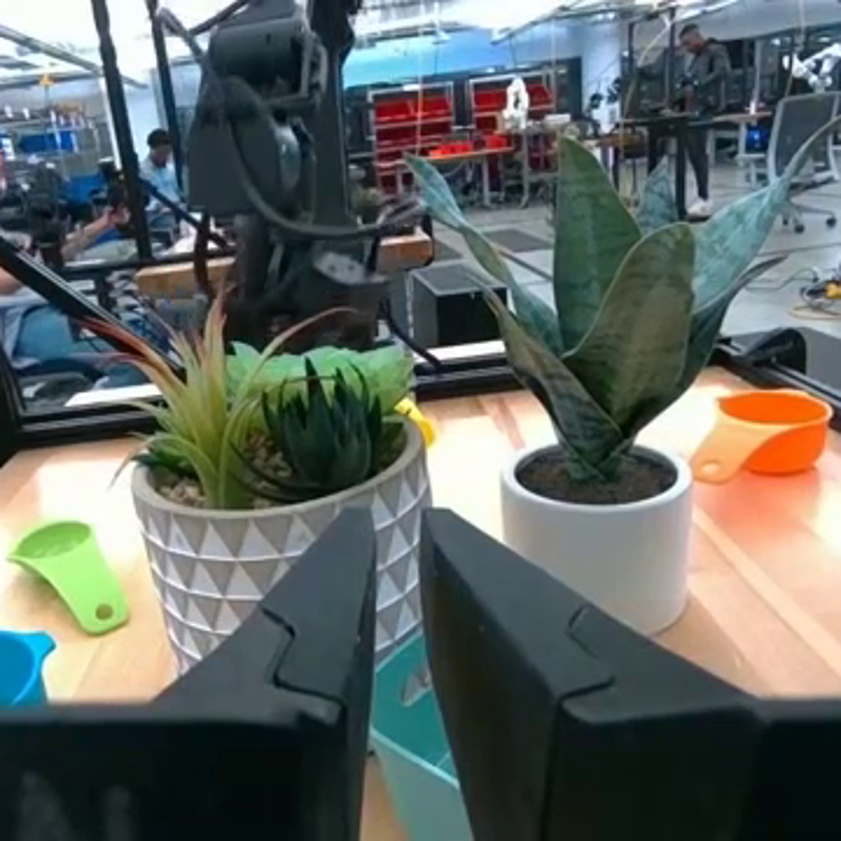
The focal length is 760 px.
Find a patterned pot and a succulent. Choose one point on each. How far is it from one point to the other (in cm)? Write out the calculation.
Patterned pot: pixel (223, 552), depth ≈ 28.5 cm
Succulent: pixel (330, 433), depth ≈ 28.7 cm
Gap in the image plane ≈ 6.0 cm
Depth gap = 28.7 − 28.5 = 0.2 cm
Distance = √(gap in the image plane² + depth gap²) = √(6.0² + 0.2²) = 6.0 cm
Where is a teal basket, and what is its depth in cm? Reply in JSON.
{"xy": [398, 685], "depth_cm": 28.1}
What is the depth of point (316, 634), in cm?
6.8
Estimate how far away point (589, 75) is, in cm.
474.6
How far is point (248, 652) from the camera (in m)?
0.07
